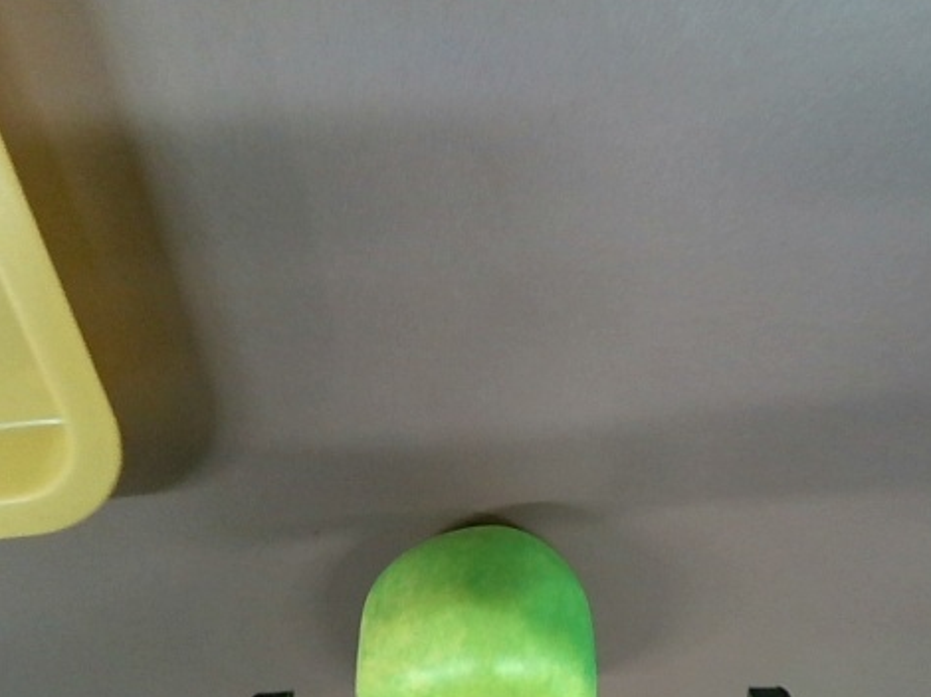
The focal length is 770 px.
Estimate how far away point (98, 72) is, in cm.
20.1
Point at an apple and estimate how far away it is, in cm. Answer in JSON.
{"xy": [478, 656], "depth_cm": 21.6}
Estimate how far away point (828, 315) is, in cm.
24.4
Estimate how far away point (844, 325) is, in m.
0.246
